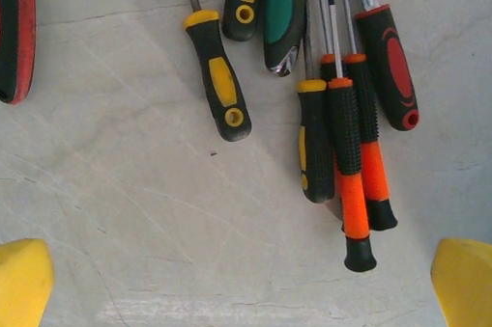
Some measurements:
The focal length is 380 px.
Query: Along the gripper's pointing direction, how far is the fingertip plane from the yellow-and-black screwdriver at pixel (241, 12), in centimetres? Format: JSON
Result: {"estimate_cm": 11.0}
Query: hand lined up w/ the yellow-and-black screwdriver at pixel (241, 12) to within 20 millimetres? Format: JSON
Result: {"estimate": false}
